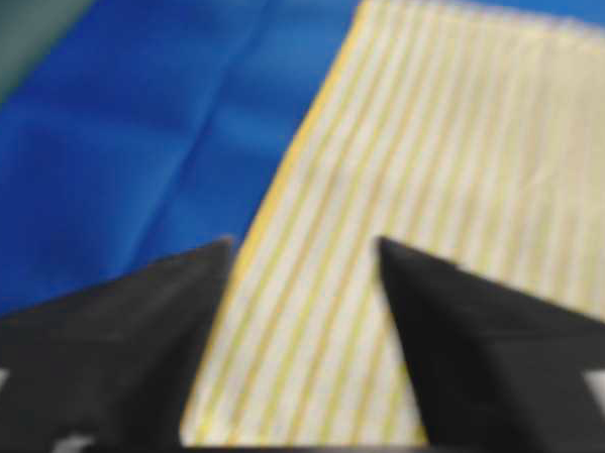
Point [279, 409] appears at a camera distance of 302 millimeters.
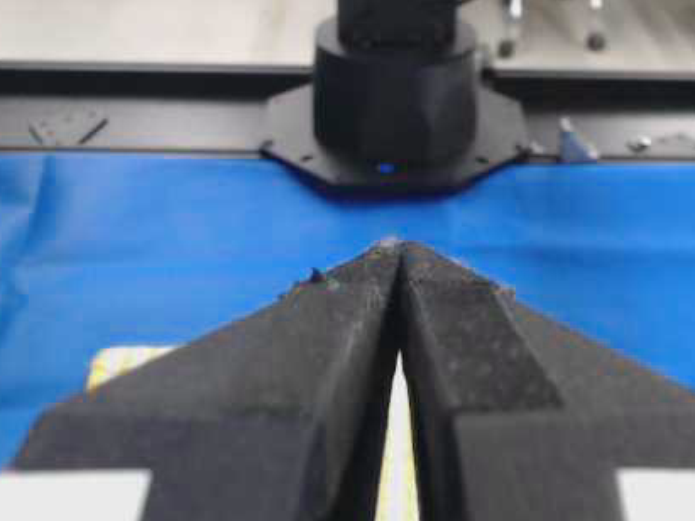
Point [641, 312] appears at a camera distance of 638 millimeters.
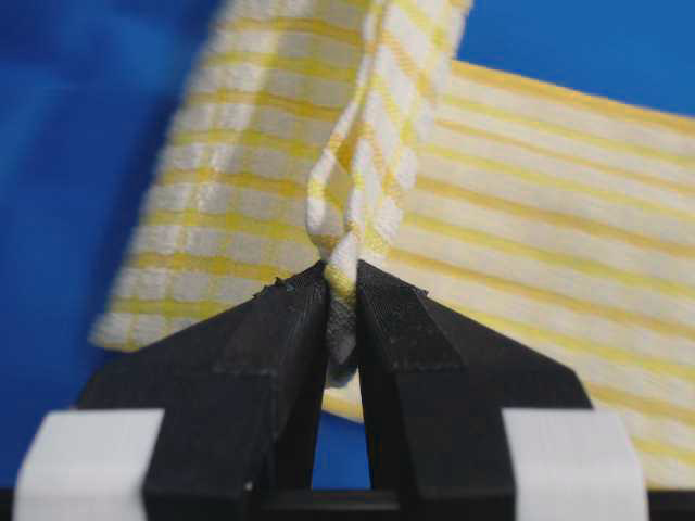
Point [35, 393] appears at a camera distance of 207 millimeters.
